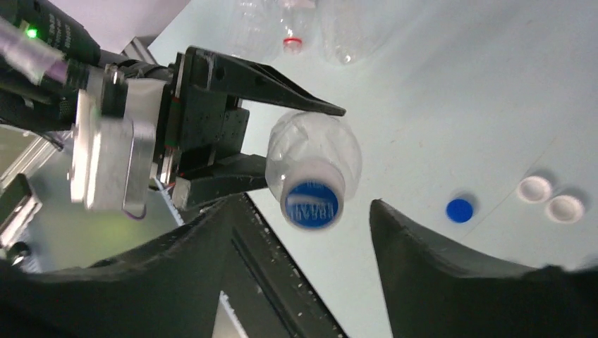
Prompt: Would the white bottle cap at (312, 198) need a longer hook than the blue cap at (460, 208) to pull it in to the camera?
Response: no

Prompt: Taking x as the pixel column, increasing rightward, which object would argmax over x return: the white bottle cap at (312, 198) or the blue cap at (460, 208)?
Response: the blue cap

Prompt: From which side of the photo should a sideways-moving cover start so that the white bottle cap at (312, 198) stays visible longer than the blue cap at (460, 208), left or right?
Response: right

